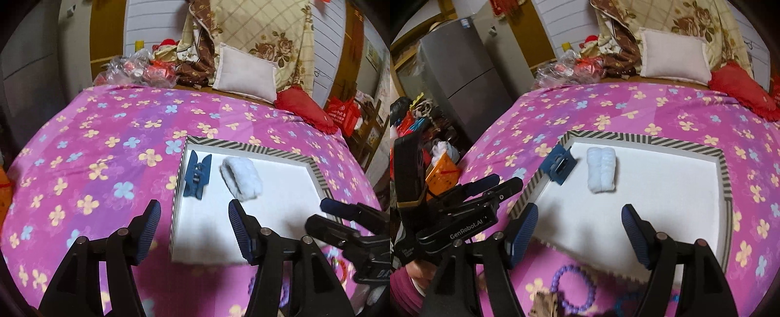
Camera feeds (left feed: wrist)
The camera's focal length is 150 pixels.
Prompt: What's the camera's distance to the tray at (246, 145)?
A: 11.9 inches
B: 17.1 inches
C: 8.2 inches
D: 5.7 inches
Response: A

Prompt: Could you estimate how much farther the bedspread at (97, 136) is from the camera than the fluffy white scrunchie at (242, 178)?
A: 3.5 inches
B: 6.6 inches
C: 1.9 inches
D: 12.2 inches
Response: A

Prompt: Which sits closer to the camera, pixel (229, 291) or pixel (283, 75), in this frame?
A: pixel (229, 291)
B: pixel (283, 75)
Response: A

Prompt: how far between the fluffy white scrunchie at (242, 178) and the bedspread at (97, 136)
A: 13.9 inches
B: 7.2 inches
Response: A

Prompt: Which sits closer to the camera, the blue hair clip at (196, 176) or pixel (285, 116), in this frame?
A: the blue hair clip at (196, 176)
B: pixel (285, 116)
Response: A

